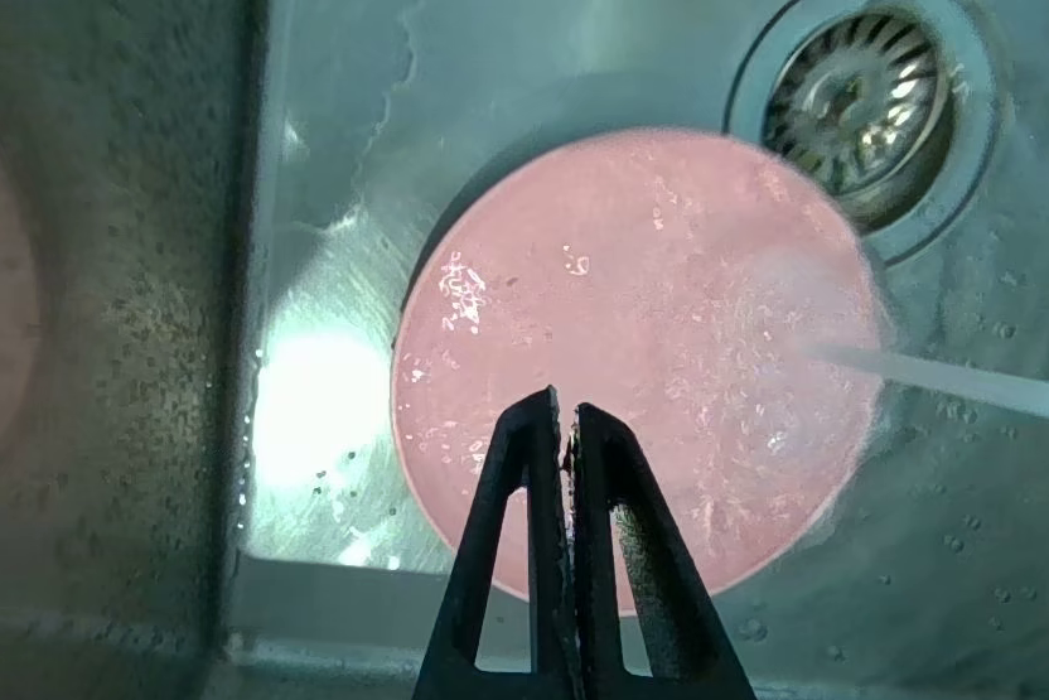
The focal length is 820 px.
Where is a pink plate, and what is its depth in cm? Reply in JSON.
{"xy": [642, 273], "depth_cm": 32.0}
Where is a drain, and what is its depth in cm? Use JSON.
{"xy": [855, 124], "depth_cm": 33.3}
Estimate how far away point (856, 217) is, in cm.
34.5
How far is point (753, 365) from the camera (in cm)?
33.3
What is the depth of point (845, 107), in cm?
33.1
